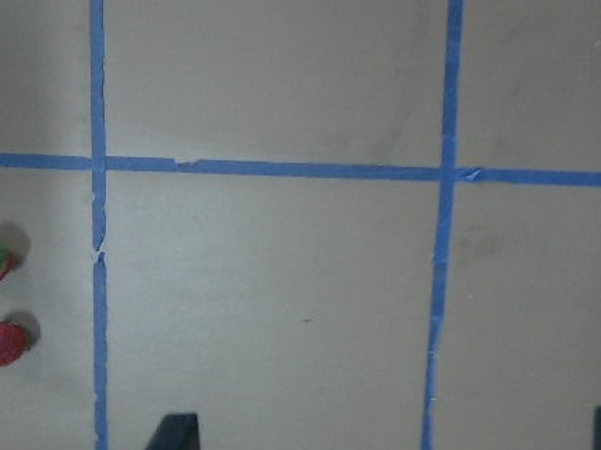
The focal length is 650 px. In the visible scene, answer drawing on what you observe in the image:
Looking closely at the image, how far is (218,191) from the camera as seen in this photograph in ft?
1.512

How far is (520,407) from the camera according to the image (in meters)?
0.465

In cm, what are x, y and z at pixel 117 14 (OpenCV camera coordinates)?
(-12.5, -14.5, 44.6)

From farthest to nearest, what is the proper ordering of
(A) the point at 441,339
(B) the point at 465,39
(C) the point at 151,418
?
(C) the point at 151,418 → (A) the point at 441,339 → (B) the point at 465,39

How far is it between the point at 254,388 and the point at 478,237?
19.7 cm

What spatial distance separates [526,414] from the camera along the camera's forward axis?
46.5 centimetres

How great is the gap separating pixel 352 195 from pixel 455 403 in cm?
16.9

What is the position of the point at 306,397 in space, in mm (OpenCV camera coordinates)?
(4, 126, 482)

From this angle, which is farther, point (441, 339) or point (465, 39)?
point (441, 339)

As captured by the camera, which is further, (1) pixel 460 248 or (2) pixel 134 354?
(2) pixel 134 354

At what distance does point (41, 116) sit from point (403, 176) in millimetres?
258

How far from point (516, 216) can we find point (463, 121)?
7.6cm

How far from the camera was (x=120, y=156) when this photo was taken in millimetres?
464

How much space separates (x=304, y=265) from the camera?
0.464 metres

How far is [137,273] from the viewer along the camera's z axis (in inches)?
18.86

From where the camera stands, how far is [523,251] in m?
0.444

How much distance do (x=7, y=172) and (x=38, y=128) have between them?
40mm

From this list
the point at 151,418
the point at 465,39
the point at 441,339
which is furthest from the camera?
the point at 151,418

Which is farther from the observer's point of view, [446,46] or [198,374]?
[198,374]

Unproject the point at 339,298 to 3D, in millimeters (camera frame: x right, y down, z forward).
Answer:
(28, 53, 465)

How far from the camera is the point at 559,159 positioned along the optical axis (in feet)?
1.410

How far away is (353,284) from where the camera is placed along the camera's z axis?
46.2cm

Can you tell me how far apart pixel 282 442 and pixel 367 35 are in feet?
0.988
